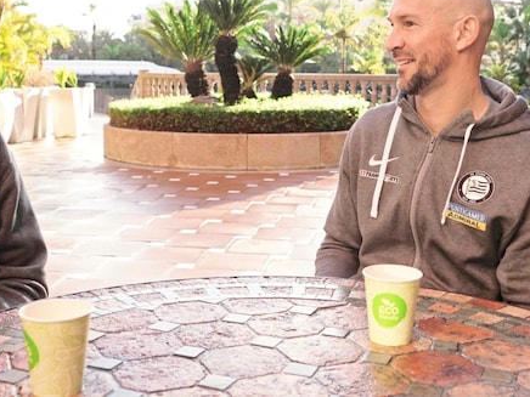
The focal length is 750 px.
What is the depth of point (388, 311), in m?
1.22
